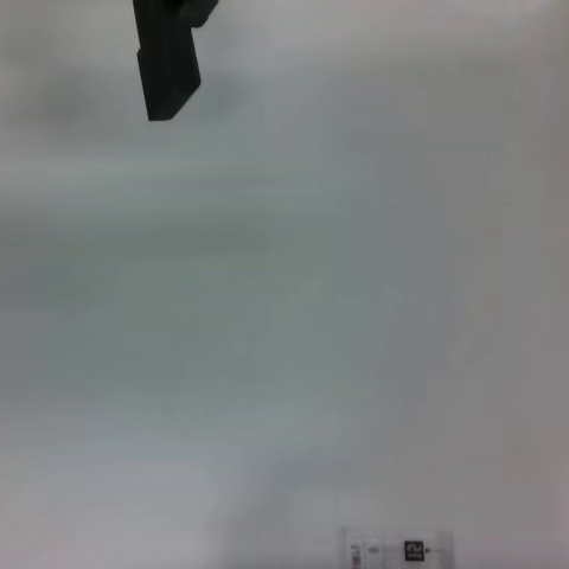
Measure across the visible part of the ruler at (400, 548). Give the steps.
Real size ≈ 3.2 cm
Edge pixels: (339, 548), (453, 548)
Apparent size = 453 − 339 = 114 px
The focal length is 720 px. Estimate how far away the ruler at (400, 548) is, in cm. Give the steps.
Depth = focal length × real size / apparent size = 720 × 3.2 / 114 = 20.2 cm
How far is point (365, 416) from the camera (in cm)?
22.2
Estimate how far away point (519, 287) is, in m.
0.240
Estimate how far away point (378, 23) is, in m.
0.285
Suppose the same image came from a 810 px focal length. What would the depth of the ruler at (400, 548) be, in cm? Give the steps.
Depth = focal length × real size / apparent size = 810 × 3.2 / 114 = 22.7 cm
